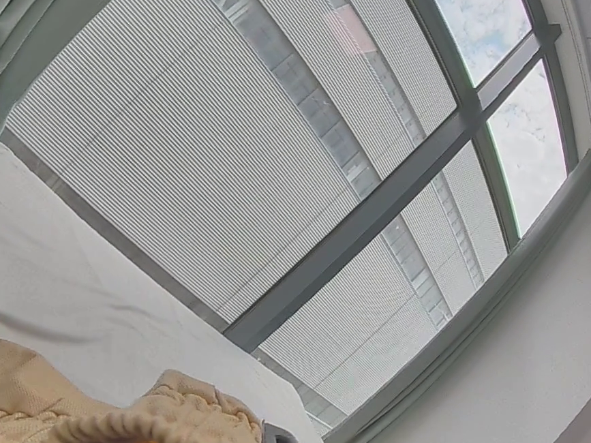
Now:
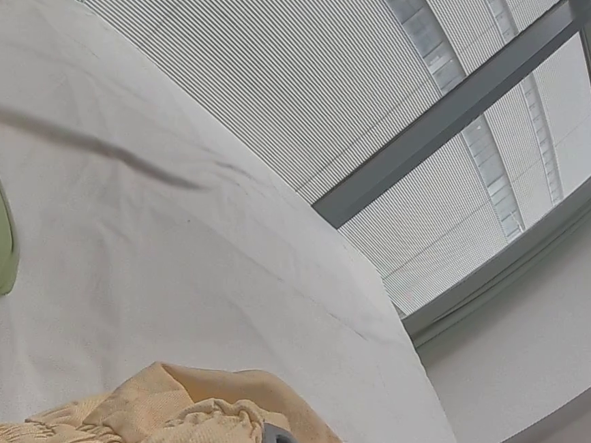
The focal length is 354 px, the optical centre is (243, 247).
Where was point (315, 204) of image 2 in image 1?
[235, 322]
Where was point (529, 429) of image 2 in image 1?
out of view
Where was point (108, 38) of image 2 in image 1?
[15, 177]
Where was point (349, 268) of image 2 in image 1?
[259, 395]
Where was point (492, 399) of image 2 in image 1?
out of view
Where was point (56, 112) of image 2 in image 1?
out of view
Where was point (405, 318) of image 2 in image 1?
[332, 430]
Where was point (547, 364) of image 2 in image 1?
out of view
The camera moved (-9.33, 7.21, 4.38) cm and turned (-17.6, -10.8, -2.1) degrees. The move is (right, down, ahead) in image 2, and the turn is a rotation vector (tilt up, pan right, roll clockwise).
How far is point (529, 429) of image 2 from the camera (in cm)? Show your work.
In image 1: out of view, so can't triangulate
Estimated depth ≈ 144.0 cm
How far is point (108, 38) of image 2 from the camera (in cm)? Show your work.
In image 1: (15, 177)
Lens distortion: too large to triangulate
Estimated depth ≈ 82.4 cm
